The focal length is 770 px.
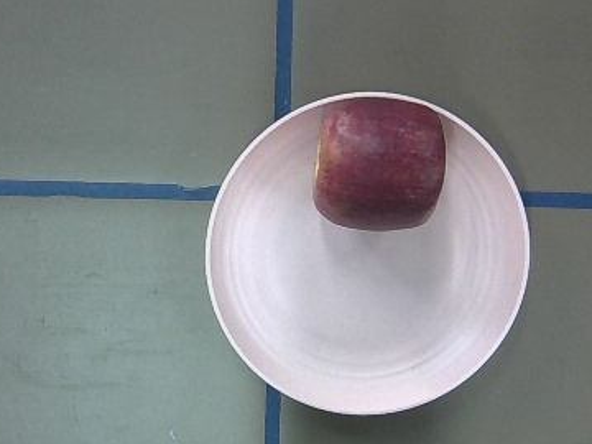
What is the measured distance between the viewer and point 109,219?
48.7 centimetres

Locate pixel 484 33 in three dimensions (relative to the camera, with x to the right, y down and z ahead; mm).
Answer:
(115, -115, 486)

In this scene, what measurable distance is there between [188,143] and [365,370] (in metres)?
0.183

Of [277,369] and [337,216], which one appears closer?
[337,216]

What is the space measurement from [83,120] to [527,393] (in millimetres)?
337

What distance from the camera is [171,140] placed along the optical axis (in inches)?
19.08

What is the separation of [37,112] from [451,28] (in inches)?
10.25

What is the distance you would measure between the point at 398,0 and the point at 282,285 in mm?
188

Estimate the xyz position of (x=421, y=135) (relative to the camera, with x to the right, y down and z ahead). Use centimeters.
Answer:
(6.6, -4.5, 41.3)

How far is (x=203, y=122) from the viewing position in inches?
19.08

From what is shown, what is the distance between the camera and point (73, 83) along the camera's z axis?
1.573 ft

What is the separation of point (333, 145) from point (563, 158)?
0.168 m

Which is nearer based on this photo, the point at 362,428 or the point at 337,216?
the point at 337,216

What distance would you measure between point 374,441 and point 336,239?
13.9 cm

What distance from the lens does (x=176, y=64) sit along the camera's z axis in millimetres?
481

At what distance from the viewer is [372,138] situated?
1.349ft

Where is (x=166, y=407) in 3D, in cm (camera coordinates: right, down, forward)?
(-8.5, 12.2, 49.9)

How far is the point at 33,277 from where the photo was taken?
0.488 m

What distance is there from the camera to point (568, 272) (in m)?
0.501

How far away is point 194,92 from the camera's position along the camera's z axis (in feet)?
1.584
